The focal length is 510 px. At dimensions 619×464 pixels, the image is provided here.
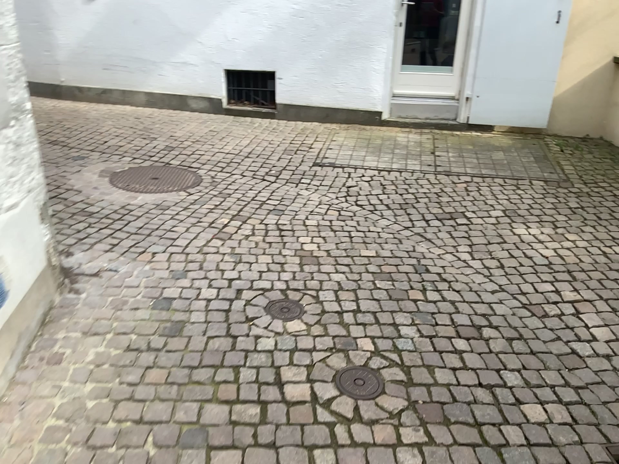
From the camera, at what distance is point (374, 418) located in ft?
6.22

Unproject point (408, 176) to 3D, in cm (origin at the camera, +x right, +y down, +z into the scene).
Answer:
(91, -49, 450)

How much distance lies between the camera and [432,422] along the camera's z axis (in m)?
1.89

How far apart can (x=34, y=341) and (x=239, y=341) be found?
867 millimetres

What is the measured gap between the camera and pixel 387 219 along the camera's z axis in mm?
3652

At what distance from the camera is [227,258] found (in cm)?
299

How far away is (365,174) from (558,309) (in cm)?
225

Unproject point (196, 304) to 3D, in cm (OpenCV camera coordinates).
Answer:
(-53, 36, 253)

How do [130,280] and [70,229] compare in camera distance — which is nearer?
[130,280]

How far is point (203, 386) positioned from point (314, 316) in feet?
2.24

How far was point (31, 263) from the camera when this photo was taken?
7.30 ft

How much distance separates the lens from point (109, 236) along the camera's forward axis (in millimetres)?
3170

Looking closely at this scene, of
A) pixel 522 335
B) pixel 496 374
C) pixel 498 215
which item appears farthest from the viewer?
pixel 498 215

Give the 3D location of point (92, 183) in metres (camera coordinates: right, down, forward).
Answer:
(-1.69, -0.39, 4.10)

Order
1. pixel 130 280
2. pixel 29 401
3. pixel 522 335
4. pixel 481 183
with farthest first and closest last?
pixel 481 183 → pixel 130 280 → pixel 522 335 → pixel 29 401

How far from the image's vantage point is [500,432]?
1870 mm

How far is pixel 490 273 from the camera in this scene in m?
2.98

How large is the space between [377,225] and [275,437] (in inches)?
79.9

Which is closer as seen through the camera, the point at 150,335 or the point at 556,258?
the point at 150,335

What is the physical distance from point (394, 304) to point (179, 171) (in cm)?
259

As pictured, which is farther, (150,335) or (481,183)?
(481,183)

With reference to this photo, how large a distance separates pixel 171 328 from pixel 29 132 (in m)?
1.07

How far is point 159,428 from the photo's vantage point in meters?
1.80
